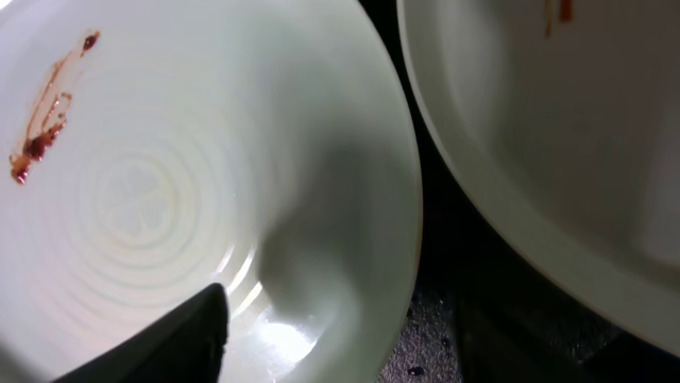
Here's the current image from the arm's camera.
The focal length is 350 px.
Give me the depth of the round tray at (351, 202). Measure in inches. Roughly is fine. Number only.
4
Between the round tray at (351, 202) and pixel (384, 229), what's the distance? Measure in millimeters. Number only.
12
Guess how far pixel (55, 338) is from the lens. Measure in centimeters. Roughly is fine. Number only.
12
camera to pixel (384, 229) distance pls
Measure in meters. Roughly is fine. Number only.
0.10
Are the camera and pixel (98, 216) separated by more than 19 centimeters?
No.
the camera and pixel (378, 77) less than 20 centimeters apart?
Yes.
